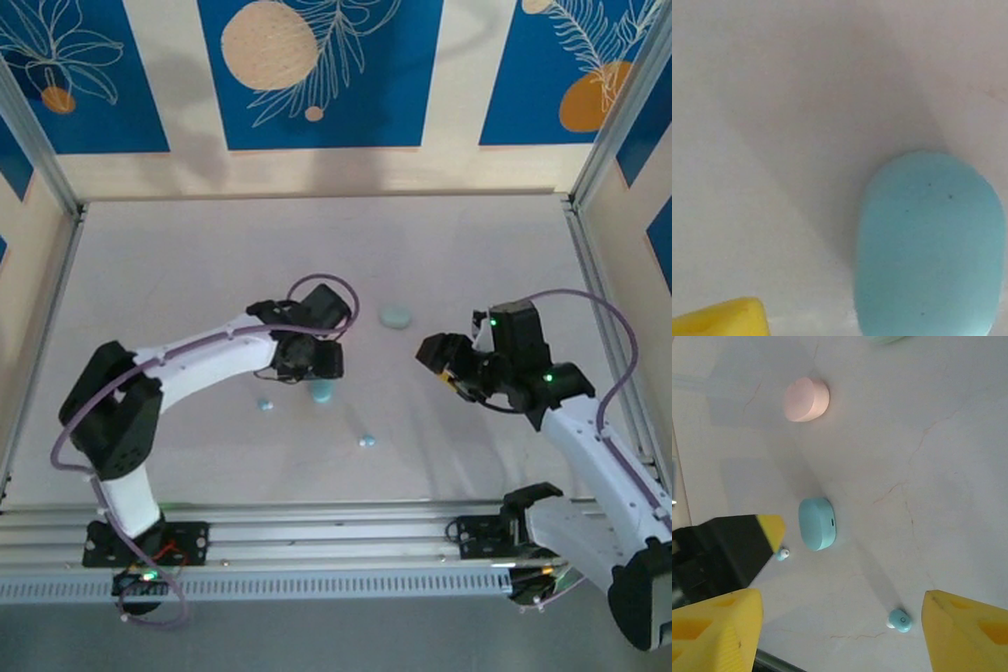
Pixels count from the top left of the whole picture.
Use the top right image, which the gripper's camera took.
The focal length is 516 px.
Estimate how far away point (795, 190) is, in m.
0.150
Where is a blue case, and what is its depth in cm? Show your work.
Position in the image: (930, 258)
Edges: (855, 256), (1004, 266)
Apparent size = sqrt((1004 - 855)**2 + (266 - 256)**2) = 149 px
Actual size ~ 4.1 cm
Depth = focal length * actual size / apparent size = 516 * 4.1 / 149 = 14.2 cm
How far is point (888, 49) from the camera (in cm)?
14.8
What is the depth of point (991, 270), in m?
0.139
